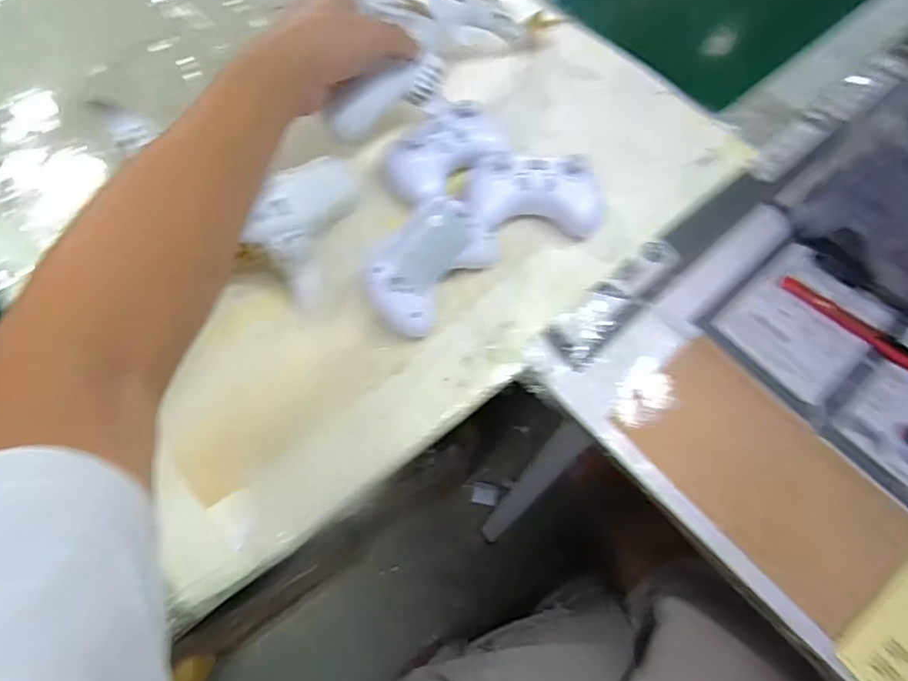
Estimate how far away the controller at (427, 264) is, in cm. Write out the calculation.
Edges: (472, 214), (378, 320)
True size ~ 10.8 cm
Size in pixels = sqrt((472 - 378)**2 + (320 - 214)**2) = 142 px
Focal length ~ 590 px
Distance = focal length * true size / size in pixels = 590 * 10.8 / 142 = 44.9 cm
